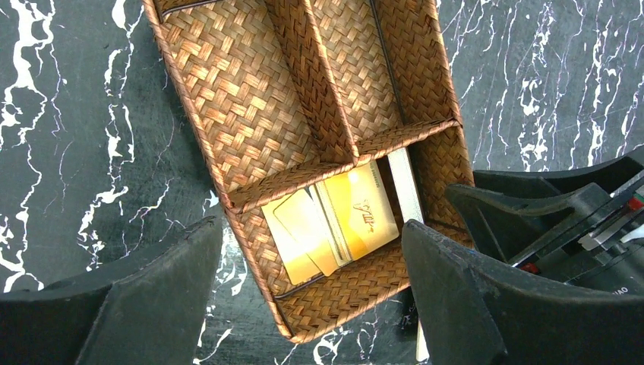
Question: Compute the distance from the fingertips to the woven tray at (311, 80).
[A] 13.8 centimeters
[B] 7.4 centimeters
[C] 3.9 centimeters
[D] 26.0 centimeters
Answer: [A] 13.8 centimeters

